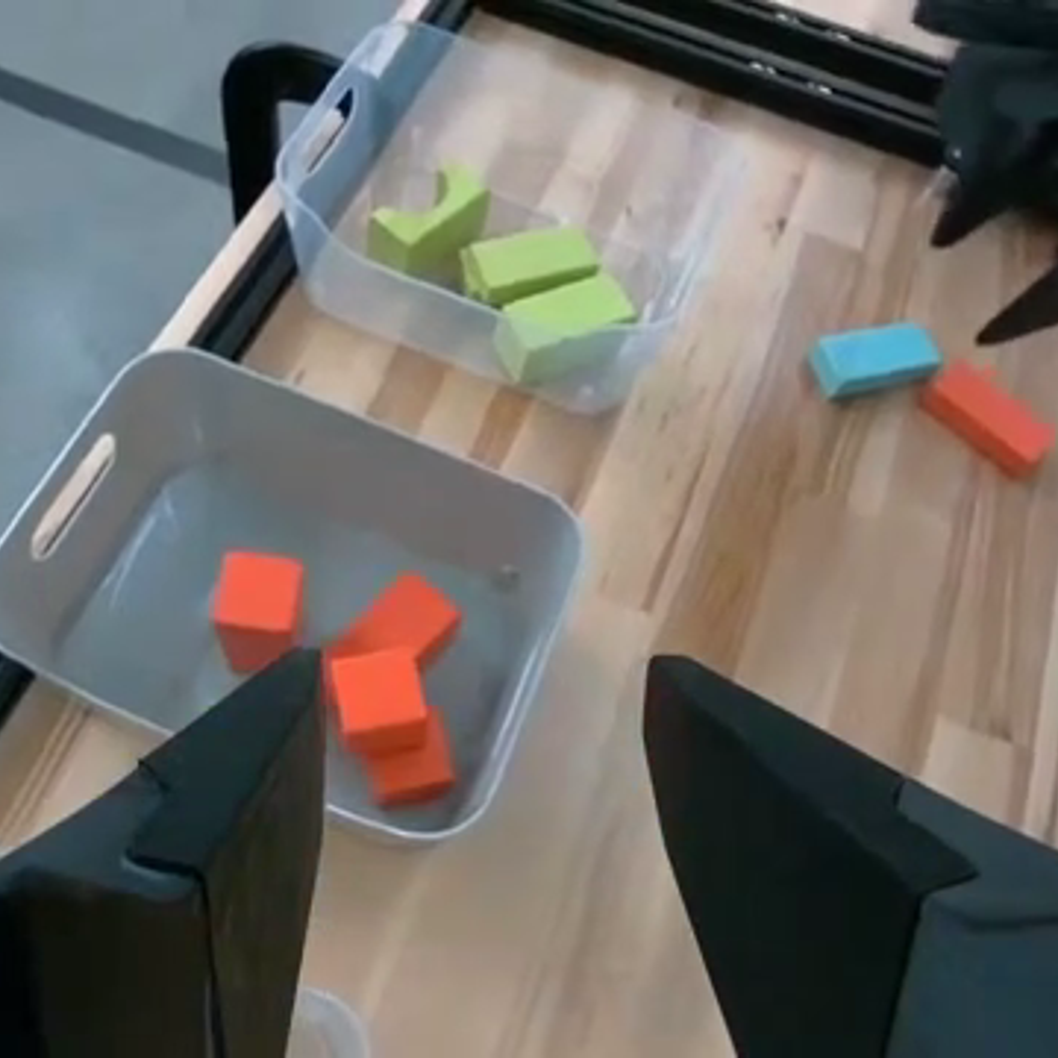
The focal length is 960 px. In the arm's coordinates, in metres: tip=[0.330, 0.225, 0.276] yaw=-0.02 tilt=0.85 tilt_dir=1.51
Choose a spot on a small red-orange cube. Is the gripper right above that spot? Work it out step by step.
Small red-orange cube: at (260, 577)
Where the gripper would land: (423, 947)
Error right in the picture ≈ -0.063 m
Error up in the picture ≈ 0.123 m
Picture right, in the arm's axes = (cos(yaw), sin(yaw)) = (cos(-0.02), sin(-0.02)) = (1.000, -0.020)
Picture up, in the arm's axes = (-sin(yaw), cos(yaw)) = (0.020, 1.000)
Move = error right · picture right + error up · picture up = -0.063 · (1.000, -0.020) + 0.123 · (0.020, 1.000) = (-0.061, 0.124) m
Goal = tip + move = (0.330, 0.225) + (-0.061, 0.124) = (0.269, 0.349) m
Distance to move = √((-0.061)² + 0.124²) = 0.138 m
Lined up (within 0.02 m)? 0.138 ≥ 0.02, so no
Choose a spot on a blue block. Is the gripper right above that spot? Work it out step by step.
Blue block: at (880, 357)
Where the gripper would land: (423, 947)
Error right in the picture ≈ 0.233 m
Error up in the picture ≈ 0.277 m
Picture right, in the arm's axes = (cos(yaw), sin(yaw)) = (cos(-0.02), sin(-0.02)) = (1.000, -0.020)
Picture up, in the arm's axes = (-sin(yaw), cos(yaw)) = (0.020, 1.000)
Move = error right · picture right + error up · picture up = 0.233 · (1.000, -0.020) + 0.277 · (0.020, 1.000) = (0.239, 0.272) m
Goal = tip + move = (0.330, 0.225) + (0.239, 0.272) = (0.569, 0.497) m
Distance to move = √(0.239² + 0.272²) = 0.362 m
Lined up (within 0.02 m)? 0.362 ≥ 0.02, so no
